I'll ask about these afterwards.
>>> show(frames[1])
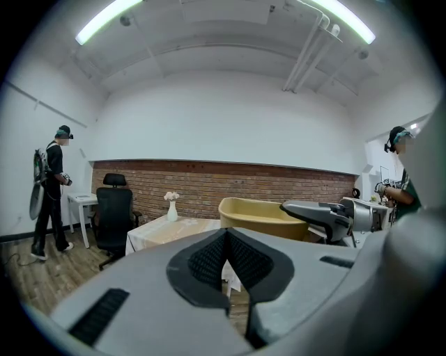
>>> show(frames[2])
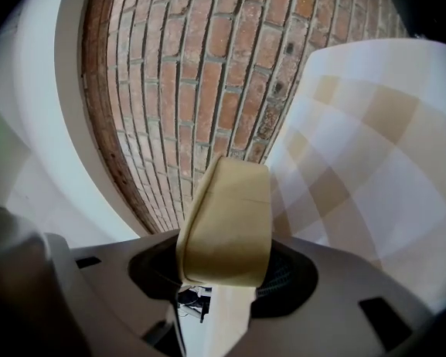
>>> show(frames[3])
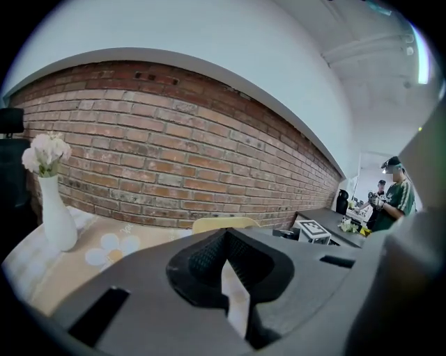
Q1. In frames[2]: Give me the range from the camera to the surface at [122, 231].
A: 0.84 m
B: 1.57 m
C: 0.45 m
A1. A

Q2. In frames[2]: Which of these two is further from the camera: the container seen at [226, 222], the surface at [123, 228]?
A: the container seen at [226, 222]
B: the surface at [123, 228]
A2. B

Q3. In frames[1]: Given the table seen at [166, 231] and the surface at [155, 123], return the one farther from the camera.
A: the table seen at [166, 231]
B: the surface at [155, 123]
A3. B

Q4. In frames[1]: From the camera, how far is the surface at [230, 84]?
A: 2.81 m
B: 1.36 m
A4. B

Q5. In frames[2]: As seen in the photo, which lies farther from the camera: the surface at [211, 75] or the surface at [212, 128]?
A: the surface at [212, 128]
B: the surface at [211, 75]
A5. A

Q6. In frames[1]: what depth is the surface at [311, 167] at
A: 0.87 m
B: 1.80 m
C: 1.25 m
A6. C

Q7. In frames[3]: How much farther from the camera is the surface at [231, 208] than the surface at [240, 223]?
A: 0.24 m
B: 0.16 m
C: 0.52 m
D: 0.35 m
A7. D

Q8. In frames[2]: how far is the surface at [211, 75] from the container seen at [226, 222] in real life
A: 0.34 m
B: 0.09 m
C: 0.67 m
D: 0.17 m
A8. A

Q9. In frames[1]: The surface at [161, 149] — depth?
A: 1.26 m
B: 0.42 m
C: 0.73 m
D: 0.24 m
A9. A

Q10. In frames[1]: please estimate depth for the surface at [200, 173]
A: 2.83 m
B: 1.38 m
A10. B

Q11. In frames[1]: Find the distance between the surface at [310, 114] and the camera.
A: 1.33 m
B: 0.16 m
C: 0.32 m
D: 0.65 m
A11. A

